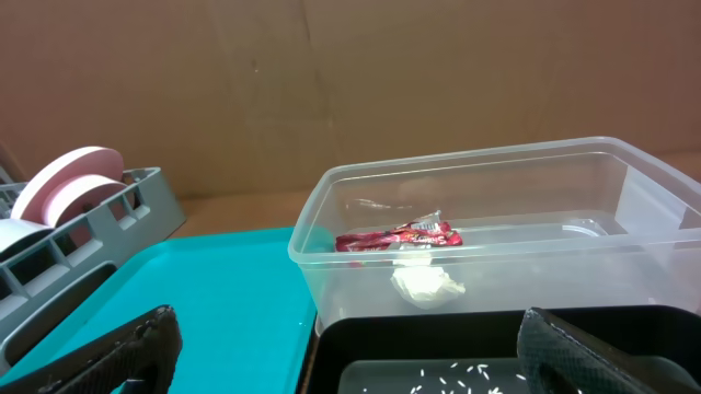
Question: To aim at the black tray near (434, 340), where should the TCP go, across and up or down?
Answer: right 2.7 inches and down 6.0 inches

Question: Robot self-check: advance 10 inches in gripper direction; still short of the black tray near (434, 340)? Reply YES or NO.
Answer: NO

